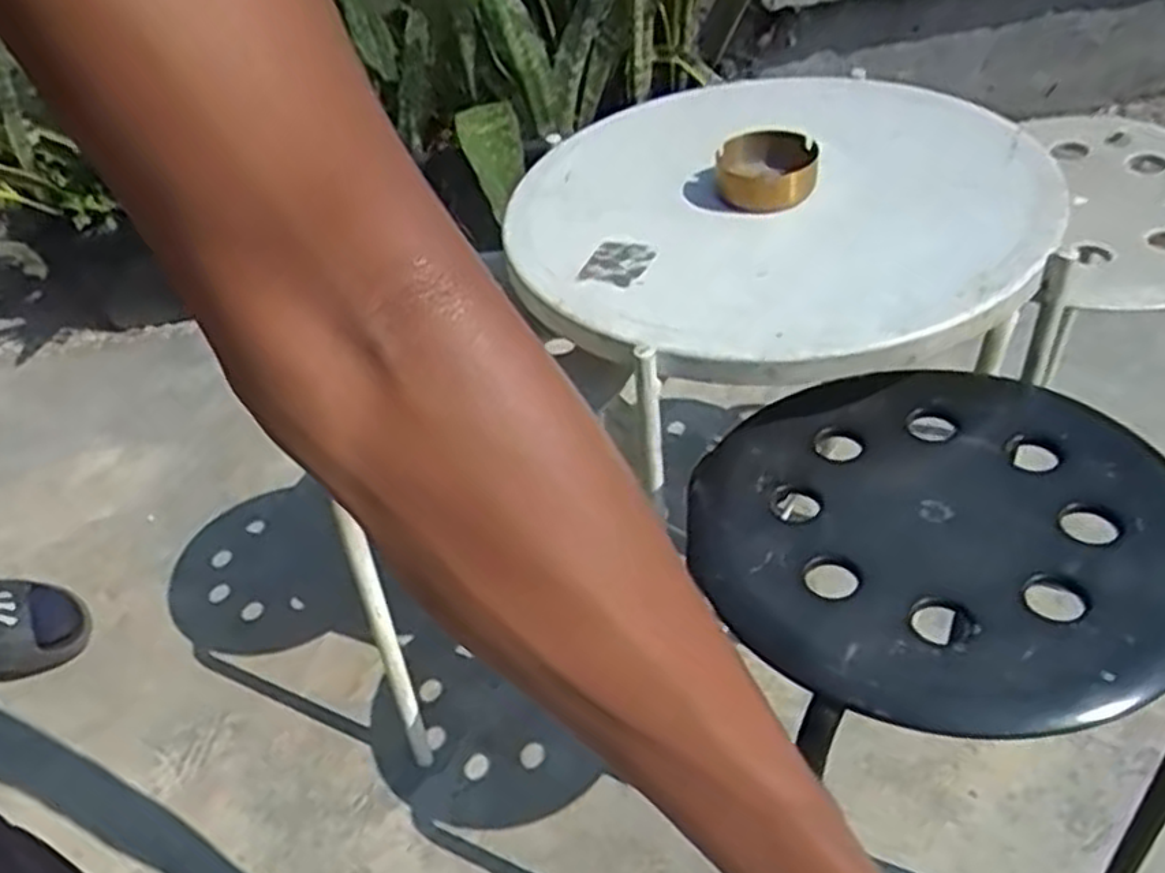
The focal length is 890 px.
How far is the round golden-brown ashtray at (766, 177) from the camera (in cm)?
70.5
